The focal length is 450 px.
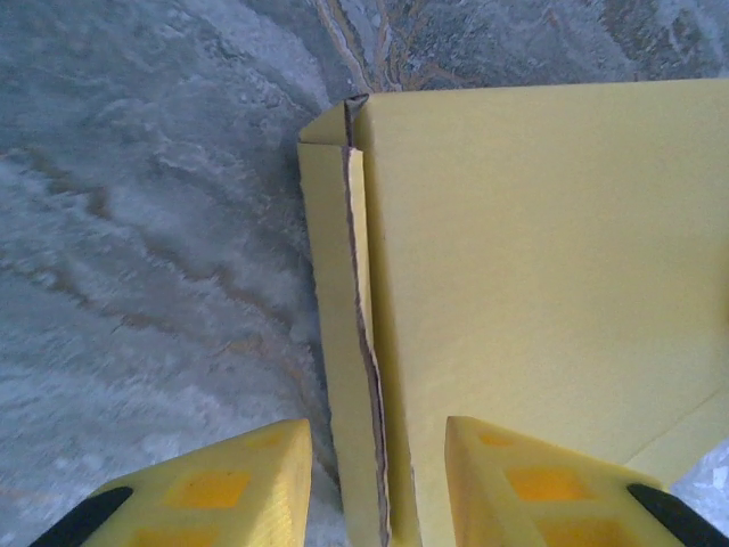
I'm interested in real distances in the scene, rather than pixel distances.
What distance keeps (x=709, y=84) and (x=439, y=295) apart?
132mm

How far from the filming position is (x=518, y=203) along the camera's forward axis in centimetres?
11.7

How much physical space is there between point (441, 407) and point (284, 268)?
0.056 meters

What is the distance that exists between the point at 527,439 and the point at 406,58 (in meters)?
0.105

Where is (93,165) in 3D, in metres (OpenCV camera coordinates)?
(-0.060, -0.023, 0.095)

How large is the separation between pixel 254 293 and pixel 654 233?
135 millimetres

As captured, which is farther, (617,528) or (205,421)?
(205,421)

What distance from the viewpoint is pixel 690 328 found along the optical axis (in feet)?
0.583

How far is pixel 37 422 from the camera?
10.1cm

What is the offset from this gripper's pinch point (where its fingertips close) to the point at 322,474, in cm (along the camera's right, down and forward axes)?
(-1.7, 3.1, 5.4)

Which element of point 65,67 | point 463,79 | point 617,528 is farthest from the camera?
point 463,79

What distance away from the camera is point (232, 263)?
0.380 feet

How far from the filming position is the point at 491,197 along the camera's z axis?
0.112 meters

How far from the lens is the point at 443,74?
0.135 metres

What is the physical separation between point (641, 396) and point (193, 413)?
156mm

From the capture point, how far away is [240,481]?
6.7 cm

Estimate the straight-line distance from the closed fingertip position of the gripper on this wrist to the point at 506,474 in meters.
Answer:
0.033

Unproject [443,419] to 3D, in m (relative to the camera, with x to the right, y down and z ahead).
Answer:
(0.019, 0.037, 0.114)

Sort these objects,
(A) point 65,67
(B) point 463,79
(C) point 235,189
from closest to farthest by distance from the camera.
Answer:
(A) point 65,67
(C) point 235,189
(B) point 463,79

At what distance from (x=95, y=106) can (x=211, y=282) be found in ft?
0.151

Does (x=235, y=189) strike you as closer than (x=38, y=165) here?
No

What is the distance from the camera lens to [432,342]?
0.355 feet

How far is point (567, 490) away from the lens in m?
0.064

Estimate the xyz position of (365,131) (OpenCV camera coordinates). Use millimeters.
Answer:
(-1, -30, 93)

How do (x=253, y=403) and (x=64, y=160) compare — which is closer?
(x=64, y=160)

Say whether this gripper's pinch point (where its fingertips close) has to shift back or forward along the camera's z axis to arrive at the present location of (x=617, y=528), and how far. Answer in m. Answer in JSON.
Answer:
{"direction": "back", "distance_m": 0.037}

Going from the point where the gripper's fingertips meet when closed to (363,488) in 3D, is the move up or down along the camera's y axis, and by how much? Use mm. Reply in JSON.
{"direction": "down", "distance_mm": 26}
